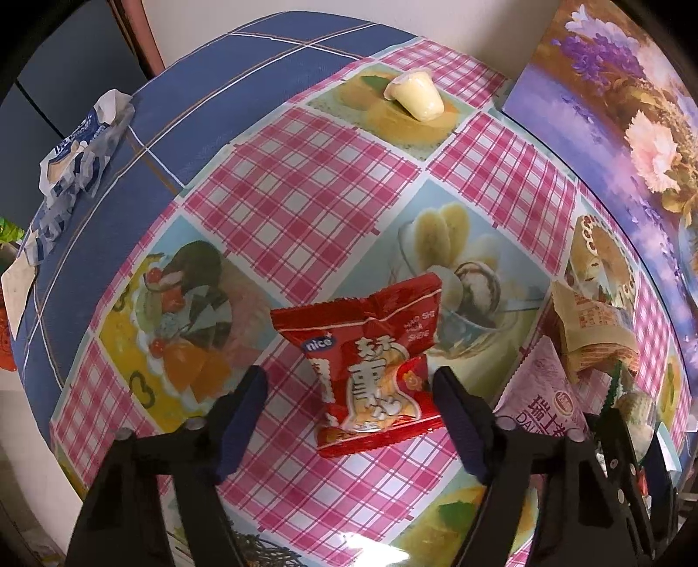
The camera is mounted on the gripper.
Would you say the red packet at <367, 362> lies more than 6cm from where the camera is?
Yes.
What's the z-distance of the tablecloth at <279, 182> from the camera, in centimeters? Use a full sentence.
The tablecloth at <279, 182> is at a depth of 16.0cm.
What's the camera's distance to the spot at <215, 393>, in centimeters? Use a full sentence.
The estimated depth of the spot at <215, 393> from the camera is 13.2cm.
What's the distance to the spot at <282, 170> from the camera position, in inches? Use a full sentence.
Measured from the camera, the spot at <282, 170> is 6.4in away.
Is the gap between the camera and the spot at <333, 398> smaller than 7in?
Yes.
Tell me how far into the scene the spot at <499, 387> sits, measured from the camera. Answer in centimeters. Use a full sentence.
The camera sees the spot at <499, 387> at a depth of 13.5cm.
